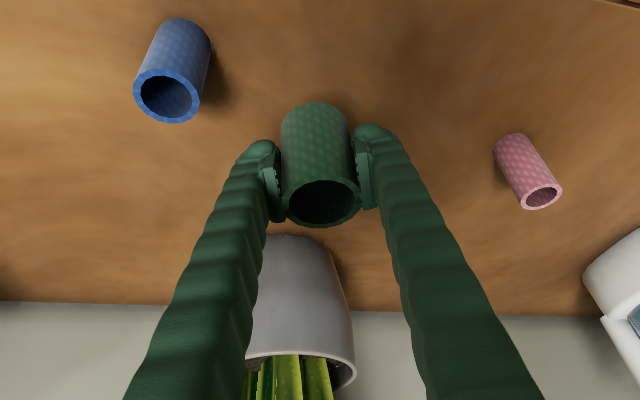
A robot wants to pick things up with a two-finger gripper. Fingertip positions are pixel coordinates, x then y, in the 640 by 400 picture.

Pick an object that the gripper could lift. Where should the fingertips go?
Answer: [[125, 48], [222, 88]]

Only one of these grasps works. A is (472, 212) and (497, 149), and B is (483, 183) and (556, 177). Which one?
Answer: B

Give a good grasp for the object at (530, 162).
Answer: [[494, 186], [557, 154]]

